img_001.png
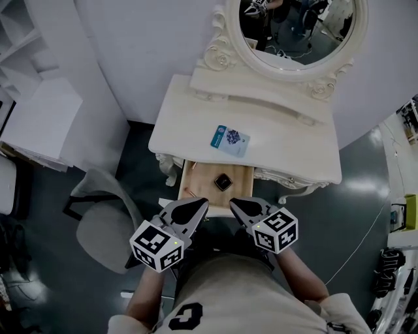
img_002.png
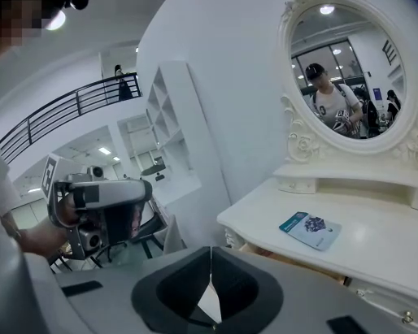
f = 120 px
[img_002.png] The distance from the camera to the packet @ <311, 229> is twenty-five centimetres.
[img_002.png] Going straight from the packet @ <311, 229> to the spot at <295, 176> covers twenty-four centimetres.
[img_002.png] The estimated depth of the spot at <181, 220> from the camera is ninety-two centimetres.
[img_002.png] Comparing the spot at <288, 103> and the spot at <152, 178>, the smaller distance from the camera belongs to the spot at <288, 103>.
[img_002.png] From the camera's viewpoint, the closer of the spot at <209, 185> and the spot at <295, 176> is the spot at <295, 176>.
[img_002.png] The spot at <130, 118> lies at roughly two hundred sixty centimetres from the camera.
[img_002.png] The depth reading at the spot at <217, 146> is one hundred eight centimetres.
